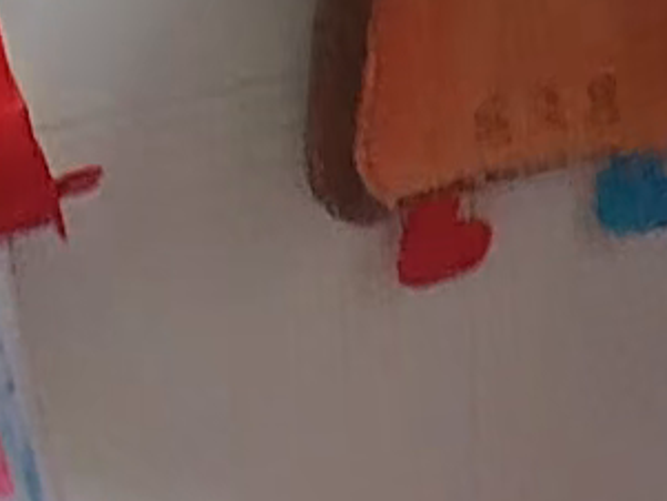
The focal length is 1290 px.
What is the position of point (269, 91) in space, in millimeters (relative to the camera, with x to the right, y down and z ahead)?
(-17, -42, 341)

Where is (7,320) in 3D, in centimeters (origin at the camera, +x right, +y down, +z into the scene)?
(-7.9, 1.7, 30.9)

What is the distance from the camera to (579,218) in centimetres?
41.1

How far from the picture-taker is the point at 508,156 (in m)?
0.375

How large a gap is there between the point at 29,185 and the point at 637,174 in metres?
0.198

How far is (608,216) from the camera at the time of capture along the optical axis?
1.344 feet

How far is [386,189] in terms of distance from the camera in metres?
0.345

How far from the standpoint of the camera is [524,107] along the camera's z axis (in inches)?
14.52

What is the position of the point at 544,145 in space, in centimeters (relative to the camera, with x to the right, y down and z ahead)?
(6.1, -3.1, 37.7)

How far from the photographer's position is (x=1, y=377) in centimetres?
30.5

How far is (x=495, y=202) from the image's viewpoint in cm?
39.1

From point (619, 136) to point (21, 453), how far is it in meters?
0.197

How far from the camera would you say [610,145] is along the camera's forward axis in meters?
0.390

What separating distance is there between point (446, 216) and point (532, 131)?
0.035 m

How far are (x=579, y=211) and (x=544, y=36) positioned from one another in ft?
0.218

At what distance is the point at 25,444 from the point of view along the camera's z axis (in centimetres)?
31.1
